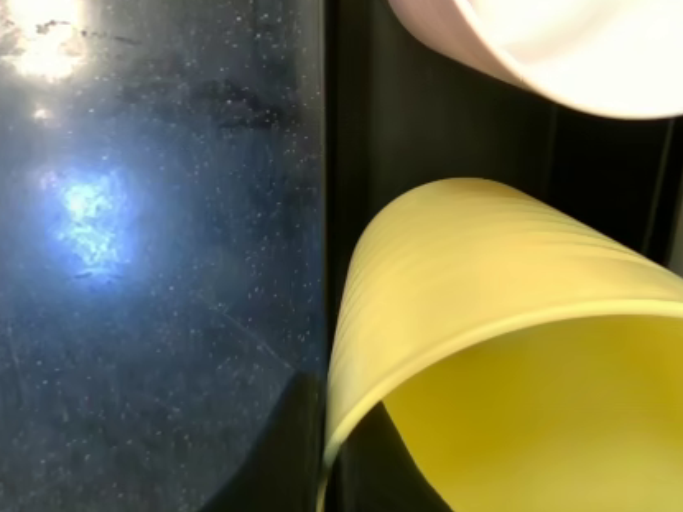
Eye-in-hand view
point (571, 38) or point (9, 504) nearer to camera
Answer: Point (571, 38)
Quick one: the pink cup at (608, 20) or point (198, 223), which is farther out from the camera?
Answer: Point (198, 223)
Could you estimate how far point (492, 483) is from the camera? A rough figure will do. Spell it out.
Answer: Thirteen centimetres
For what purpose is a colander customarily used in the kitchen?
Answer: Draining or rinsing food
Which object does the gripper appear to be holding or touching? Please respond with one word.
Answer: Cup
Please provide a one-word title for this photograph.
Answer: Cups
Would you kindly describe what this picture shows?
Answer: A yellow cup with a ridged exterior and a pale pink cup appear beside a dark, speckled, glossy surface that reflects bright light, with dark gripper fingers at the bottom edge.
